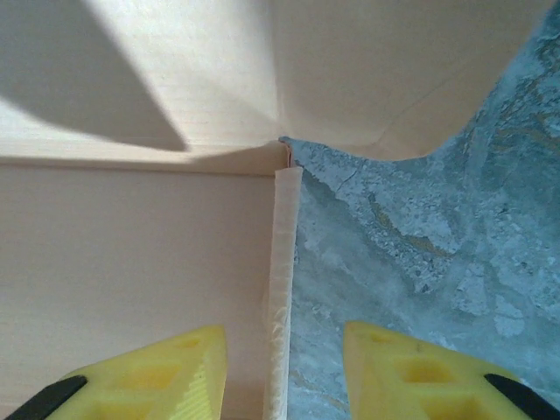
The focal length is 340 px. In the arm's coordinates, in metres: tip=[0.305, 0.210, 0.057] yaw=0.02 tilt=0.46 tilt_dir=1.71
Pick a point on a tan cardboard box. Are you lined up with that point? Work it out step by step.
Tan cardboard box: at (132, 246)
Where the gripper would land: (290, 303)
Offset right in the picture ≈ -0.064 m
Offset up in the picture ≈ 0.022 m
Picture right, in the arm's axes = (cos(yaw), sin(yaw)) = (cos(0.02), sin(0.02)) = (1.000, 0.020)
Picture up, in the arm's axes = (-sin(yaw), cos(yaw)) = (-0.020, 1.000)
Move = offset right · picture right + offset up · picture up = -0.064 · (1.000, 0.020) + 0.022 · (-0.020, 1.000) = (-0.064, 0.021) m
Target = tip + move = (0.305, 0.210) + (-0.064, 0.021) = (0.241, 0.231) m
Distance to move = √((-0.064)² + 0.021²) = 0.067 m
Lined up (within 0.02 m)? 0.067 ≥ 0.02, so no
